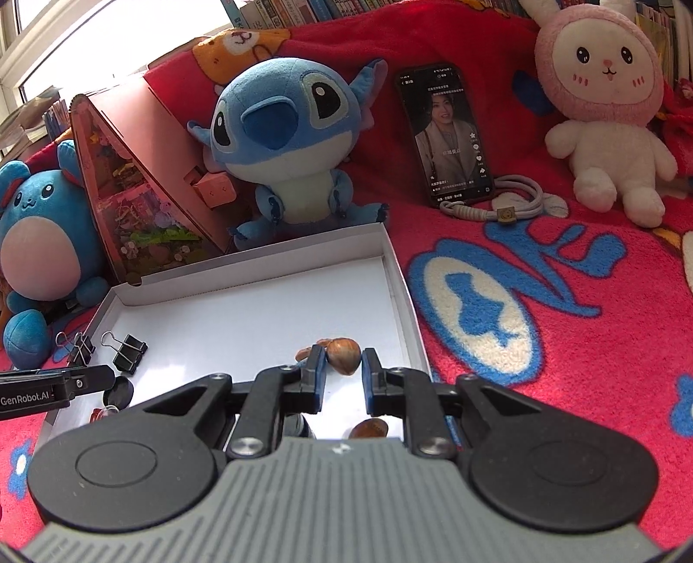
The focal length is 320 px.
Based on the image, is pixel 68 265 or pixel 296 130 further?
pixel 68 265

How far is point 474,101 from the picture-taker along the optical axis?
0.311m

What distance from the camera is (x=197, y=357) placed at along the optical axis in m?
0.235

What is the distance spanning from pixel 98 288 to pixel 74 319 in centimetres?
6.2

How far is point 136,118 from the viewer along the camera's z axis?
26.4 centimetres

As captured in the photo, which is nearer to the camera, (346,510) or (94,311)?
(346,510)

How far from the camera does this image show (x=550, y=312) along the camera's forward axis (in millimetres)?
193

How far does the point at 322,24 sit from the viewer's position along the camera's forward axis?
30.5cm

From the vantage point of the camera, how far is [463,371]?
0.183m

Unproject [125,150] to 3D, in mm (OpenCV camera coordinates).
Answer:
(-212, -123, 247)

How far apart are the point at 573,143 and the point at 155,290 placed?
48.6cm

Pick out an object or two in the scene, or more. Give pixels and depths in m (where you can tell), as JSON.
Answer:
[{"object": "phone", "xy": [446, 134], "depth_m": 0.318}, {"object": "pink rabbit plush", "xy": [606, 108]}, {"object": "coiled cable", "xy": [508, 212]}, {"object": "red patterned blanket", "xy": [563, 347], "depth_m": 0.172}]

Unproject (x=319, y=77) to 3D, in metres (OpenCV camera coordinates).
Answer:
(-0.019, -0.173, 0.244)

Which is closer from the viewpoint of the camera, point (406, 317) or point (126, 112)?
point (406, 317)

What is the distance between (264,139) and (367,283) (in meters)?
0.148

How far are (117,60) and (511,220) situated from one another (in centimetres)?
77.4

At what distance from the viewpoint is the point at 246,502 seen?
4.0 cm

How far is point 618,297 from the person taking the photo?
182mm
